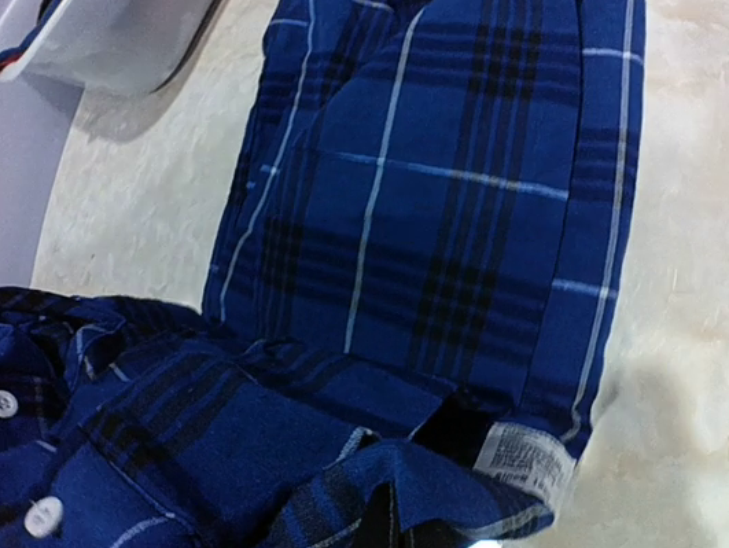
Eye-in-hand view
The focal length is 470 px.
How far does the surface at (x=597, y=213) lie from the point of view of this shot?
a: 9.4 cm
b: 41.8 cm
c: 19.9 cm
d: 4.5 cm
c: 19.9 cm
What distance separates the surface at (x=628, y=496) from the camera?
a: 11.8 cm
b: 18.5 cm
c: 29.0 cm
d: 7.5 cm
b: 18.5 cm
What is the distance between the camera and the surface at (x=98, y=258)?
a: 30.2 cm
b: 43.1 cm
b: 43.1 cm
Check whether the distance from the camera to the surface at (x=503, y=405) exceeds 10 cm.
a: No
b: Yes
b: Yes
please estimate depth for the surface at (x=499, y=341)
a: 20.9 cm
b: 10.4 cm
a: 20.9 cm
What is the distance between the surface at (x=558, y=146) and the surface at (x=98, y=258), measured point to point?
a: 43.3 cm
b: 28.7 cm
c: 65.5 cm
a: 43.3 cm
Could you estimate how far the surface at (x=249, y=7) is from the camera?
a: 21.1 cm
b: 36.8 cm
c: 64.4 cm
b: 36.8 cm
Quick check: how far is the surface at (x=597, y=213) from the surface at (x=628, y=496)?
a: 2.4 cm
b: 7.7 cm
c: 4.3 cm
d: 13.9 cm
d: 13.9 cm
